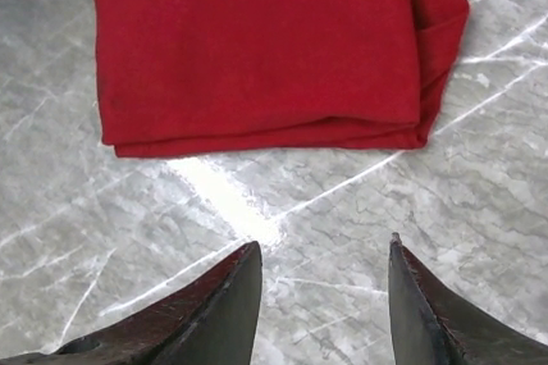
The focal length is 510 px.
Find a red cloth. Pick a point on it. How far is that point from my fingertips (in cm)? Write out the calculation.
Where the fingertips would meet: pixel (322, 255), depth ~ 14.9 cm
Red cloth: pixel (272, 17), depth ~ 29.5 cm
Forward = object depth - fingertip depth = 29.5 - 14.9 = 14.6 cm
Right of the fingertips ~ -3.5 cm
Down from the fingertips ~ -12.2 cm
Distance = sqrt(forward**2 + right**2 + down**2) = sqrt(14.6**2 + (-3.5)**2 + (-12.2)**2) = 19.3 cm
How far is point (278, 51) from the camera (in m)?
0.295
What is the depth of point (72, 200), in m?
0.354
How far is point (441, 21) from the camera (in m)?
0.289
